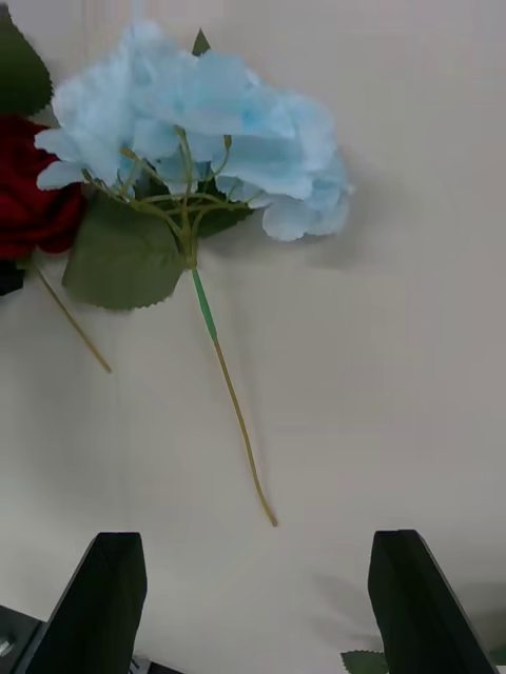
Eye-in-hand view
- point-to-point distance pixel (x=397, y=357)–the blue flower @ (x=200, y=117): 17.0 cm
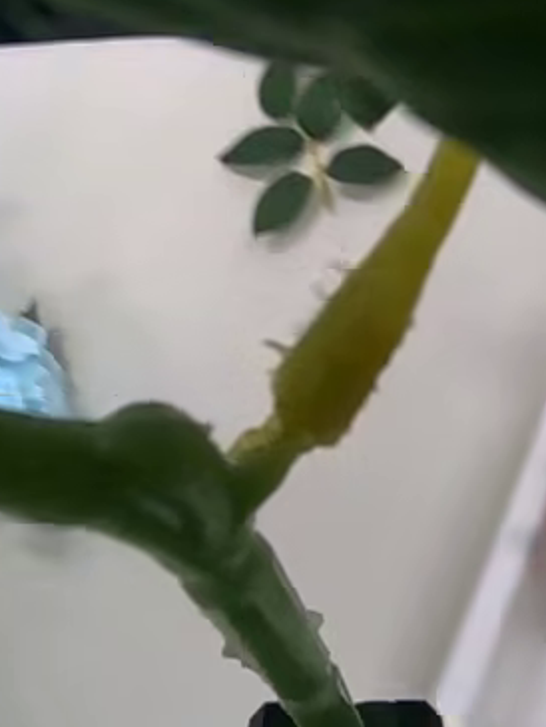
- point-to-point distance pixel (x=122, y=271)–pixel (x=509, y=672): 31.7 cm
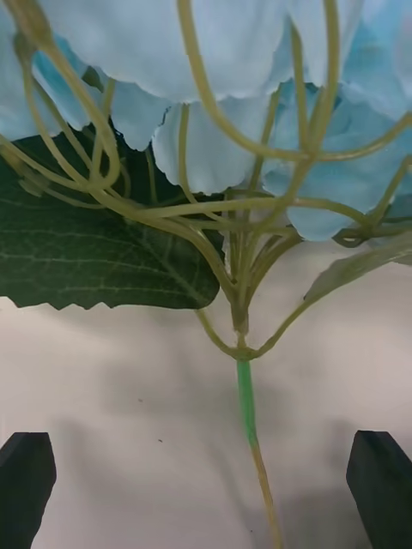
- point-to-point distance pixel (x=394, y=475)–pixel (x=131, y=547): 11.4 cm
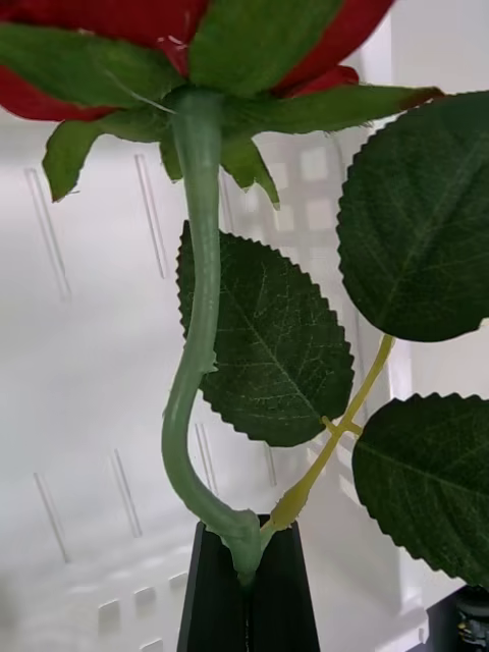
- point-to-point distance pixel (x=125, y=634)–pixel (x=151, y=221): 26.9 cm
